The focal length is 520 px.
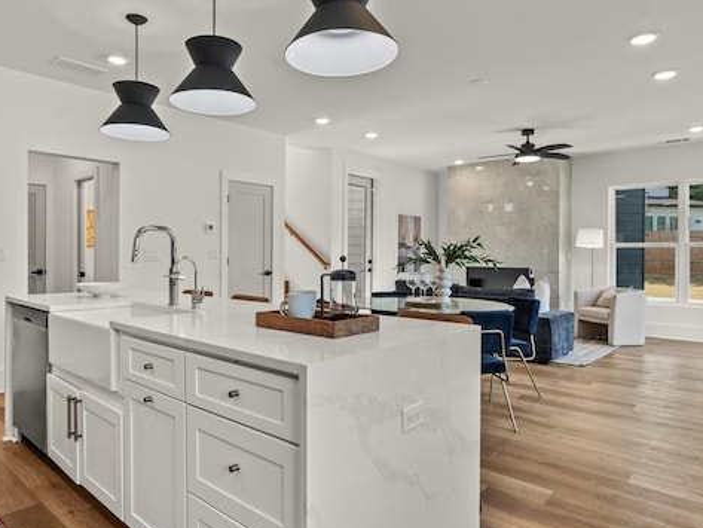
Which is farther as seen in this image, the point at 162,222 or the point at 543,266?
the point at 543,266

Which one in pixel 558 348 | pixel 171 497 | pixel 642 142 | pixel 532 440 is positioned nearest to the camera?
pixel 171 497

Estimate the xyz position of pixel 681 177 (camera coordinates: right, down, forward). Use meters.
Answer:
(4.69, -1.22, 7.87)

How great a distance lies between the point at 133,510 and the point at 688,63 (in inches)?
199

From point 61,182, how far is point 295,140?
299 cm

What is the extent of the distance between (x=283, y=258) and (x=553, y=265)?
4.40 meters

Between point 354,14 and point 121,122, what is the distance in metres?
1.80

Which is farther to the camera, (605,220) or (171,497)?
(605,220)

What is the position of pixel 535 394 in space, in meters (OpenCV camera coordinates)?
(1.52, 1.09, 4.41)

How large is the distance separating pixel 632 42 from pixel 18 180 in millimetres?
4909

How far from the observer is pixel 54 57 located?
12.8 ft

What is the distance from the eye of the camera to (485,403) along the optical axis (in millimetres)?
4125

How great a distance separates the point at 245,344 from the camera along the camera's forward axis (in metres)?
1.50

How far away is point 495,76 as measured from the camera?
15.4 ft

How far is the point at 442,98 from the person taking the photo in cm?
532

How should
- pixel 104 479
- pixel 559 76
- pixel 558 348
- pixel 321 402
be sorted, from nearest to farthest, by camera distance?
1. pixel 321 402
2. pixel 104 479
3. pixel 559 76
4. pixel 558 348

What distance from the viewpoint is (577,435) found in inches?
135

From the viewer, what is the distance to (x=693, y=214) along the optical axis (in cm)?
786

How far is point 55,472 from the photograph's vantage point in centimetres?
256

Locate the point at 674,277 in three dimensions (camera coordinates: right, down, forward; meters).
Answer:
(4.67, 0.21, 7.94)

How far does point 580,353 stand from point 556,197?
2.98 metres

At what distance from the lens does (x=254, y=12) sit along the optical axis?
131 inches

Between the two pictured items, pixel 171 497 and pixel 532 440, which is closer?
pixel 171 497
